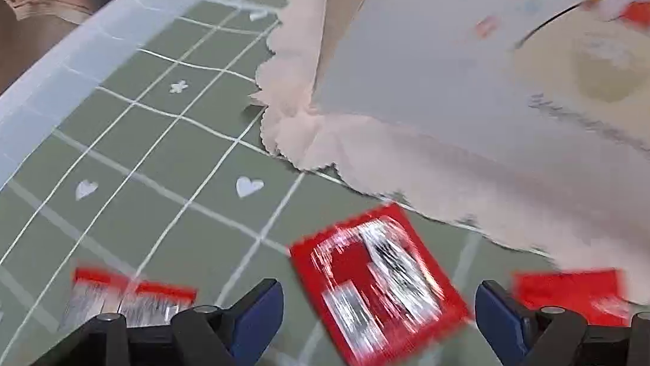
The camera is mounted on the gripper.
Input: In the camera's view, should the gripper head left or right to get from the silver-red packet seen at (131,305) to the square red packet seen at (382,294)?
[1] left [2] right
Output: 2
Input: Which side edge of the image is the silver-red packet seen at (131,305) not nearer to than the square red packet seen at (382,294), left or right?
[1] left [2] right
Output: 2
